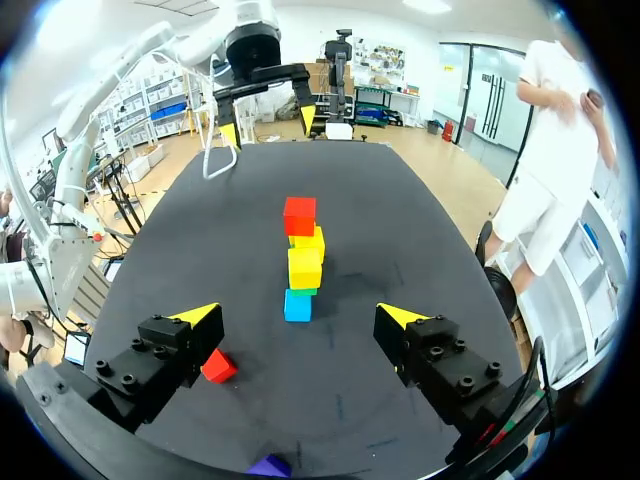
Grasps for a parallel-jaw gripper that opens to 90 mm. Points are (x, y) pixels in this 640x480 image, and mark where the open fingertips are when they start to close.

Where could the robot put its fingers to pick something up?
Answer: [[283, 275], [321, 218]]

